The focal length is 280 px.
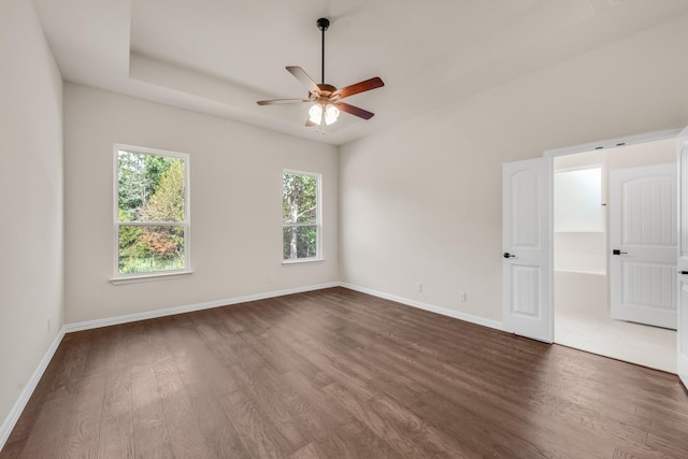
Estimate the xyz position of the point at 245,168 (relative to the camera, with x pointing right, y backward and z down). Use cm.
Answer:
(-166, -475, -104)

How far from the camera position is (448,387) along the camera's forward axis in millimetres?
2242

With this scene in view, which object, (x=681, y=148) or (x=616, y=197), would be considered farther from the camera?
(x=616, y=197)

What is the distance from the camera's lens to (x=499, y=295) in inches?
139

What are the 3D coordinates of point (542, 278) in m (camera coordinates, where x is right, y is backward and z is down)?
(2.21, -3.13, 0.55)

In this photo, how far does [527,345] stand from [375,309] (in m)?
2.00

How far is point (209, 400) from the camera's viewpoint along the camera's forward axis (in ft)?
6.82

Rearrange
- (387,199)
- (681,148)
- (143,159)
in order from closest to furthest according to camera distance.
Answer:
1. (681,148)
2. (143,159)
3. (387,199)

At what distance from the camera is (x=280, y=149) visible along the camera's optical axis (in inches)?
203

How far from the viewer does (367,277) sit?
5.40m

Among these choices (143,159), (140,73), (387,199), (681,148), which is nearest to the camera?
(681,148)

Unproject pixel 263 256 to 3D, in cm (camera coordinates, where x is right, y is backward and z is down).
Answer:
(-142, -498, 48)

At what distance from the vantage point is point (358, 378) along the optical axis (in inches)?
93.4

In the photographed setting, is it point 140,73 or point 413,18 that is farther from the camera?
point 140,73

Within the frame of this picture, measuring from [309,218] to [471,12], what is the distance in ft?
13.3

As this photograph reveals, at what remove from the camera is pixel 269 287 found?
199 inches

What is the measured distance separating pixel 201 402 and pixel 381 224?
12.4 ft

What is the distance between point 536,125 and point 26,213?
16.0ft

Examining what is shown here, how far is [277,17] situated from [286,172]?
9.32 feet

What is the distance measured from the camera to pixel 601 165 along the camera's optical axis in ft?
14.7

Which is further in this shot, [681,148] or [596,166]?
[596,166]

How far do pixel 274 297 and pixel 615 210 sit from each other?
17.4 ft

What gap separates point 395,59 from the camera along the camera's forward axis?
11.1 feet
